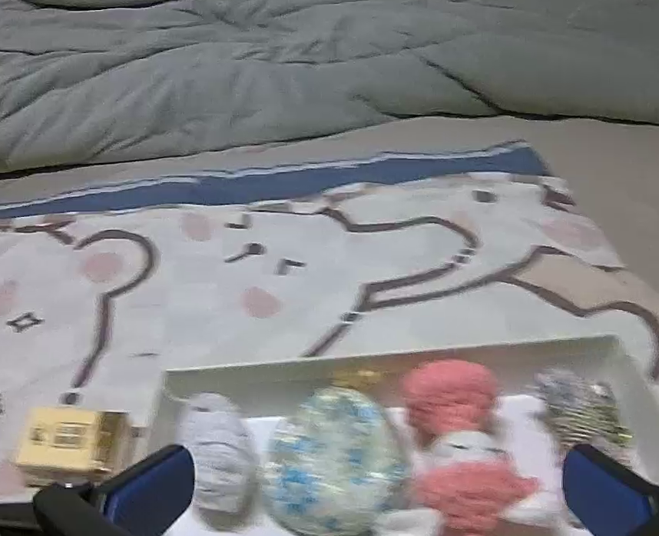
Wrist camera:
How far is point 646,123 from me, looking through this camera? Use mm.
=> 797 millimeters
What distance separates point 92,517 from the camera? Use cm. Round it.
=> 7 centimeters
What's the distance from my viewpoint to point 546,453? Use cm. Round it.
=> 34 centimeters
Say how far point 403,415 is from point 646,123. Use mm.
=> 713 millimeters
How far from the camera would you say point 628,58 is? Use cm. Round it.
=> 79 centimeters
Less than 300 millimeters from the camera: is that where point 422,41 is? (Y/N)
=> N
